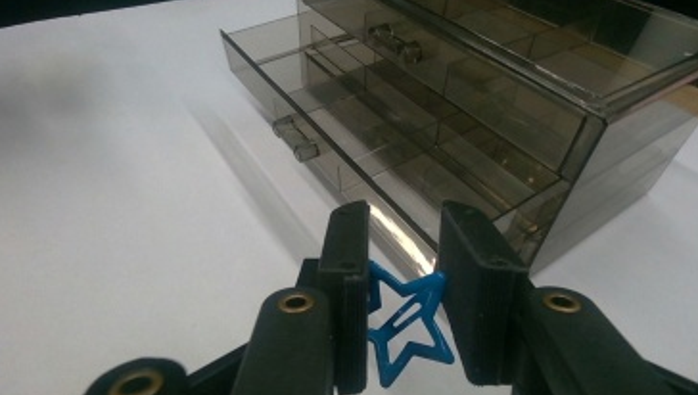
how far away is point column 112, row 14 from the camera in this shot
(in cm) 45.9 cm.
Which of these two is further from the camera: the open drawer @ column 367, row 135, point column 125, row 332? The open drawer @ column 367, row 135.
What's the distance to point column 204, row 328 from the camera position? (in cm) 19.8 cm.
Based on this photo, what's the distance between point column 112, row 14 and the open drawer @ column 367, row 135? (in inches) 13.8 in.
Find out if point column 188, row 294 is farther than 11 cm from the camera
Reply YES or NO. YES.
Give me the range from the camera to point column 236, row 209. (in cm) 25.6 cm.
